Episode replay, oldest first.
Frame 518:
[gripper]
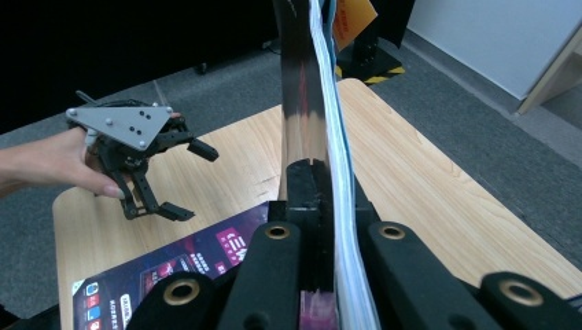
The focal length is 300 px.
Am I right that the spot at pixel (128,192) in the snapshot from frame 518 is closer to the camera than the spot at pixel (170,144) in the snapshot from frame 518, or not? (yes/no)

Yes

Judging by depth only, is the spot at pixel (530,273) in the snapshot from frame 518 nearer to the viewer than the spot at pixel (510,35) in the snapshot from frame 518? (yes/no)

Yes

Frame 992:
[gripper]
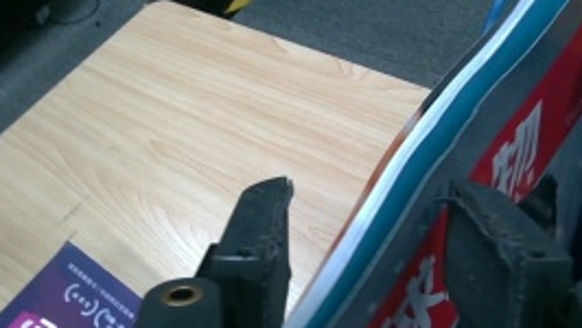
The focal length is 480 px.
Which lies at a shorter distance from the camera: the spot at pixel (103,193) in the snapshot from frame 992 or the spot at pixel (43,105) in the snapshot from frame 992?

The spot at pixel (103,193) in the snapshot from frame 992, I think.

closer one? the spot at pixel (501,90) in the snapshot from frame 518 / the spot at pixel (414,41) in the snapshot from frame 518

The spot at pixel (501,90) in the snapshot from frame 518.

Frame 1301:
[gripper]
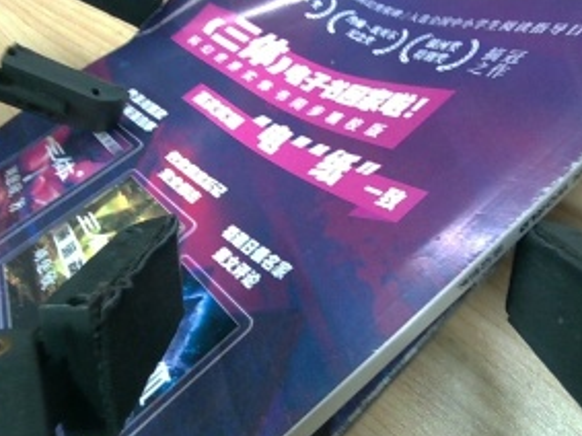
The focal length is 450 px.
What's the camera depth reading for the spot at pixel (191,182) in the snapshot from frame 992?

It's about 45.2 centimeters away.

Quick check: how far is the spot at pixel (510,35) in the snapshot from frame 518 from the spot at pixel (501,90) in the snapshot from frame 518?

24.7 centimeters

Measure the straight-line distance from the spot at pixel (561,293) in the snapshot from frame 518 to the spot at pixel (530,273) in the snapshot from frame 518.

They're about 3.4 centimeters apart.

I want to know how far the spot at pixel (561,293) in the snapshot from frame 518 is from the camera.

Close to 36.4 centimeters.

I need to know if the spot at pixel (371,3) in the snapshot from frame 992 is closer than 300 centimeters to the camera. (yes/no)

Yes

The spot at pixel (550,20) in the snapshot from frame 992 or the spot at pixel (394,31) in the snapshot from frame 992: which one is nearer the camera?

The closer one is the spot at pixel (550,20) in the snapshot from frame 992.

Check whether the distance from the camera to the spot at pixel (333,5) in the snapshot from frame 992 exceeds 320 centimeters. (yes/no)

No

